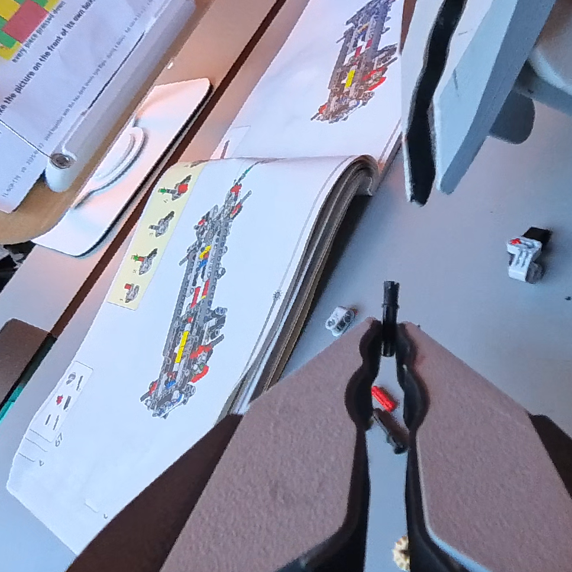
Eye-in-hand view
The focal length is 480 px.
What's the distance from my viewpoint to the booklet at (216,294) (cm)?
Approx. 30.8 centimetres.
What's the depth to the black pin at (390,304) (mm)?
Approx. 137 millimetres.
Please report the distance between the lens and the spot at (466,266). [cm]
Approx. 22.2 centimetres.
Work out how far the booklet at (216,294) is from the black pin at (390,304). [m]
Approx. 0.185 metres.
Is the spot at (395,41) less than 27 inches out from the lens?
Yes.
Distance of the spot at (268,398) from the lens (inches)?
Approx. 4.0 inches.
